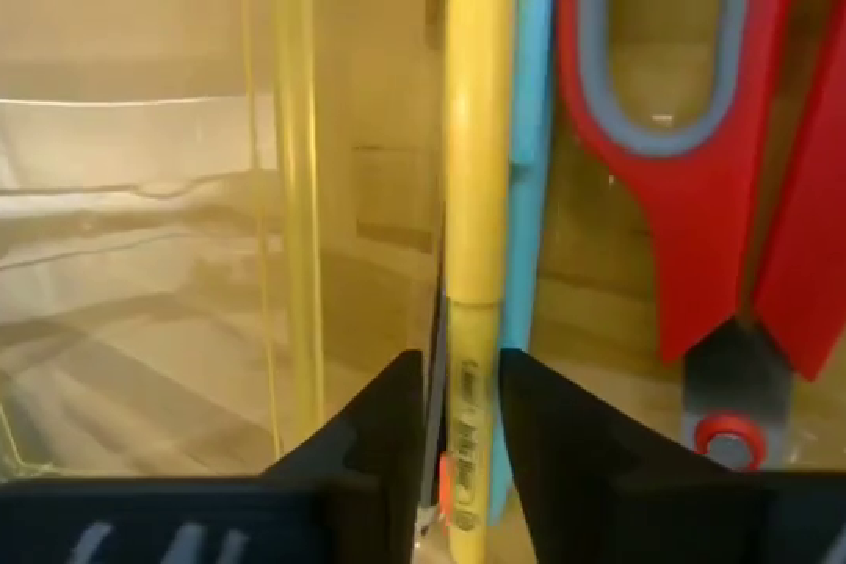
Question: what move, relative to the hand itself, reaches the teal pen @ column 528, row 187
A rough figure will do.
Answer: 0.01 metres to the right, 0.04 metres up, 0.00 metres forward

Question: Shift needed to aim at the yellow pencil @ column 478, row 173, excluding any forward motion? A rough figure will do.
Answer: 0.00 metres to the right, 0.04 metres up

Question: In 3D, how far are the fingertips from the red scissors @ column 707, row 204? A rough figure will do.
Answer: 0.05 metres

